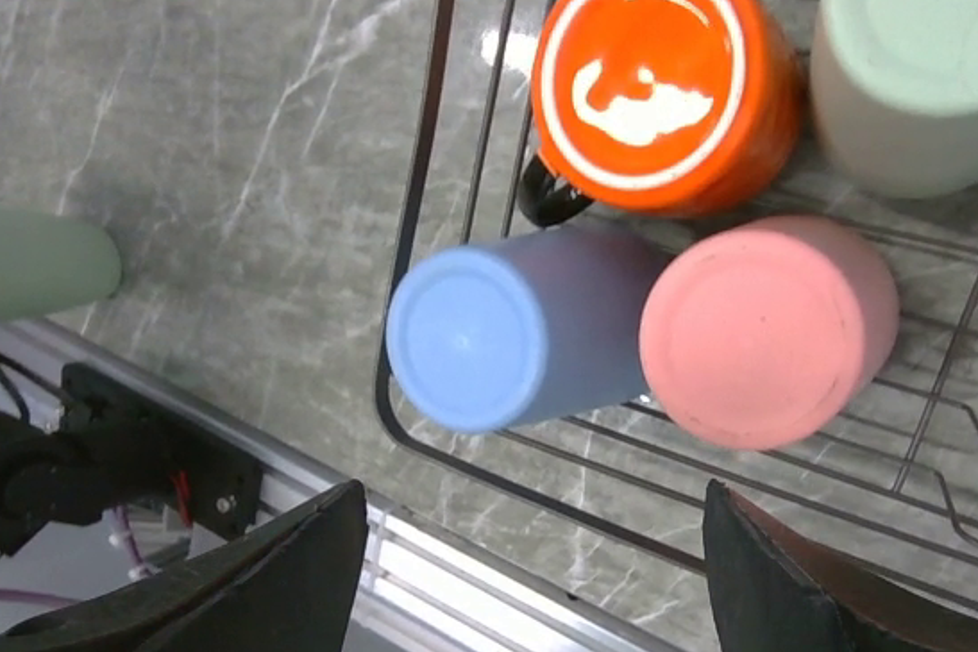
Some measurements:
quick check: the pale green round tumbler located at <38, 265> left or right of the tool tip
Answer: left
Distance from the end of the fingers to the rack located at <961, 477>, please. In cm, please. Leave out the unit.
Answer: 25.2
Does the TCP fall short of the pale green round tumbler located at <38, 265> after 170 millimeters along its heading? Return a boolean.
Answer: True
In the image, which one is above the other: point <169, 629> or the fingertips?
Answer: The fingertips
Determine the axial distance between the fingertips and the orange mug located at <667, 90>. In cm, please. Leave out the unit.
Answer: 14.4
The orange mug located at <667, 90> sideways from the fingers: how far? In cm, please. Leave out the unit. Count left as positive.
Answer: -4.0
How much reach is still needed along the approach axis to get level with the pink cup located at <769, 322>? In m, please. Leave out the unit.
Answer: 0.057
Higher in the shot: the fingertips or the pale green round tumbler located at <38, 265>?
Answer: The pale green round tumbler located at <38, 265>
